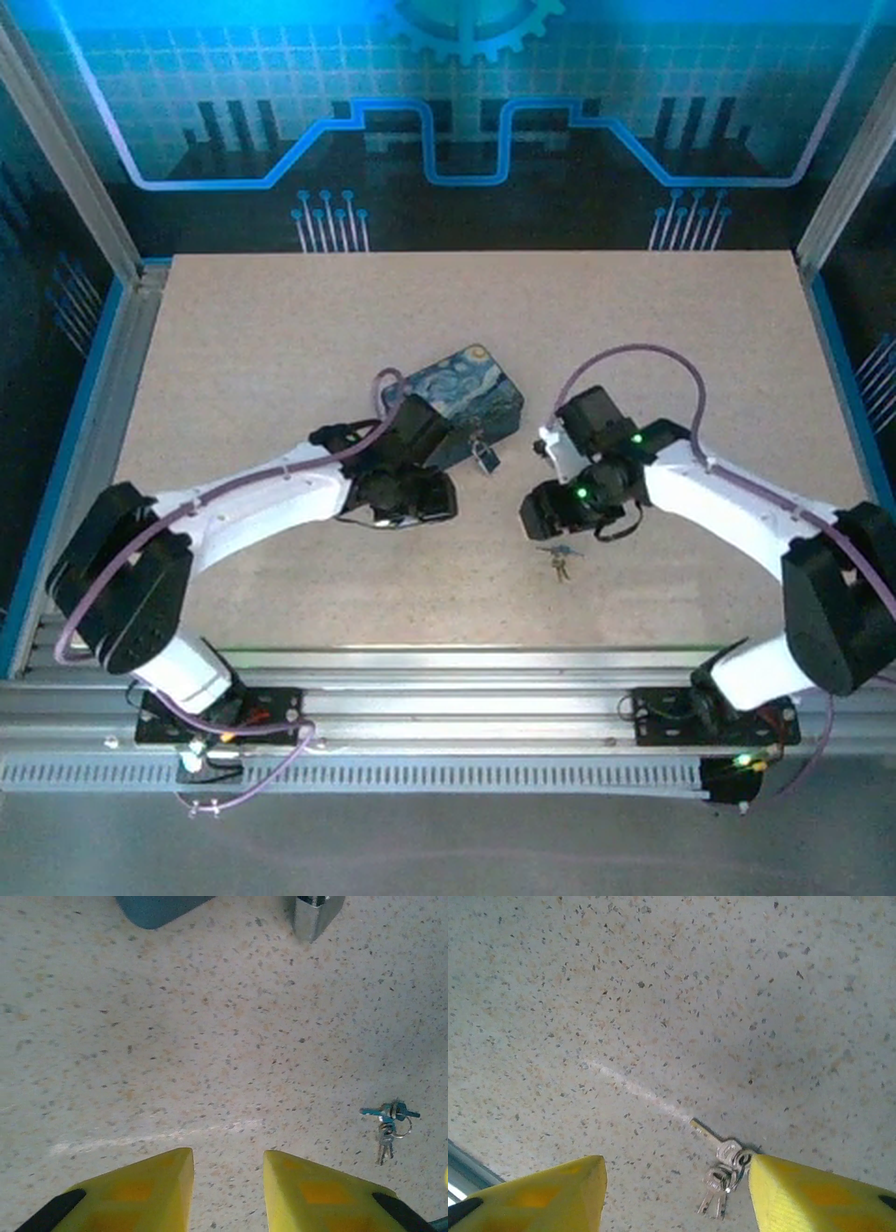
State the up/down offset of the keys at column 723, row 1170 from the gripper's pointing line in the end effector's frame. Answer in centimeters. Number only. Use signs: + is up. -4.7
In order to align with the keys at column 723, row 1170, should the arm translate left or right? right
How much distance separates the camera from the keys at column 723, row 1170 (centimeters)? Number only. 15.2
